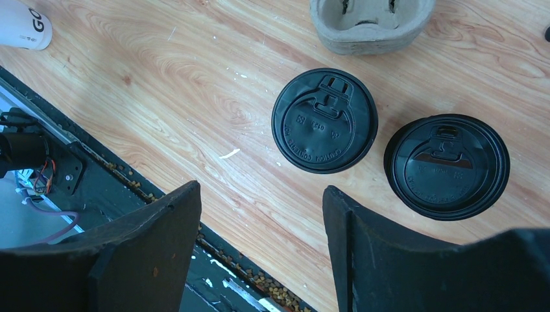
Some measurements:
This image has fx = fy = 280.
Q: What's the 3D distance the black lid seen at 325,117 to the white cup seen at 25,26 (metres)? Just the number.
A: 0.501
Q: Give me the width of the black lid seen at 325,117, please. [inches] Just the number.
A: 3.4
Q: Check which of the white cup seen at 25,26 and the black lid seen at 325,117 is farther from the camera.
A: white cup
